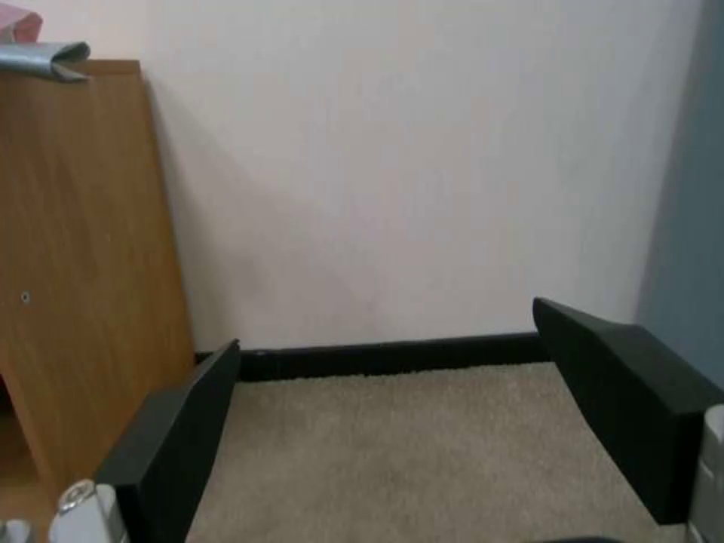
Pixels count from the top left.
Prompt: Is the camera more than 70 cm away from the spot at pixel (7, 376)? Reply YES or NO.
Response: NO

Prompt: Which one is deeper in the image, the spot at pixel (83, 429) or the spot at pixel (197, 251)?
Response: The spot at pixel (197, 251)

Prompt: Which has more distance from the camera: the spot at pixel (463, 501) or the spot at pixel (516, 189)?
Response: The spot at pixel (516, 189)

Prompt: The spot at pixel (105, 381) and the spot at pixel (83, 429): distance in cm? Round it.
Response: Approx. 5 cm

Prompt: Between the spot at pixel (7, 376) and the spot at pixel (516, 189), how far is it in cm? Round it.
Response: Approx. 66 cm

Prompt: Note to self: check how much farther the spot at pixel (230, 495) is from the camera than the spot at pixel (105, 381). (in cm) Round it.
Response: Approx. 9 cm

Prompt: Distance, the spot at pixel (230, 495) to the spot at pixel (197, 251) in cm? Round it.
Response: Approx. 30 cm

